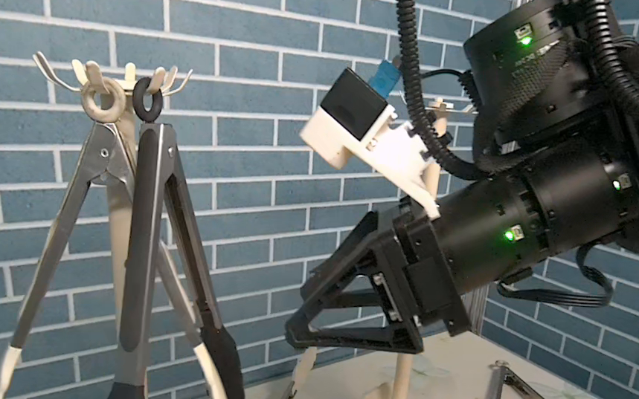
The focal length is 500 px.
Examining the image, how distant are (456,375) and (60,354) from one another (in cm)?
59.4

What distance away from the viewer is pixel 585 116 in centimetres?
25.6

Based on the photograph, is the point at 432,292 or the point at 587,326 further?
the point at 587,326

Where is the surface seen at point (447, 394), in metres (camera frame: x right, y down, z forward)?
(0.199, 0.287, 0.746)

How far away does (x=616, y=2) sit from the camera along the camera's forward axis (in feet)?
2.732

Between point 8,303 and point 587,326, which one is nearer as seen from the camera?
point 8,303

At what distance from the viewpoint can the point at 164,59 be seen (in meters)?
0.632

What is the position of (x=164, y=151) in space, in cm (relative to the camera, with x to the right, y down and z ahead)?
(-9.3, -2.4, 30.7)

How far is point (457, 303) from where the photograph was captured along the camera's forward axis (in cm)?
26.4

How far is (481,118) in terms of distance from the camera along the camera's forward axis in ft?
0.911

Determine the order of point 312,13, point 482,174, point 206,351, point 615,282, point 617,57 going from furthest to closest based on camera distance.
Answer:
point 615,282
point 312,13
point 206,351
point 482,174
point 617,57

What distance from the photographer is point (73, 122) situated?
1.946 ft

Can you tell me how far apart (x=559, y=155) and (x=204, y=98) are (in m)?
0.499

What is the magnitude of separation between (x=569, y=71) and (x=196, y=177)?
0.523 metres

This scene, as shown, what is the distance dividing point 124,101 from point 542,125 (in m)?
0.231

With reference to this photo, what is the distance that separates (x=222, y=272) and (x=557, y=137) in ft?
1.820

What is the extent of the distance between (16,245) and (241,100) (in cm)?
32.2

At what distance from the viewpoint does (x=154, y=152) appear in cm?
30.0

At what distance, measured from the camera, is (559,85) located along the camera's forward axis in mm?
248

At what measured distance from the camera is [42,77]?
568 millimetres

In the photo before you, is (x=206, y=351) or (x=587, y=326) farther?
(x=587, y=326)

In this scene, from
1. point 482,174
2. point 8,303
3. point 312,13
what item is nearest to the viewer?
point 482,174

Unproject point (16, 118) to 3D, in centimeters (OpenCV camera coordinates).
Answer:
(-33.0, -7.9, 56.2)
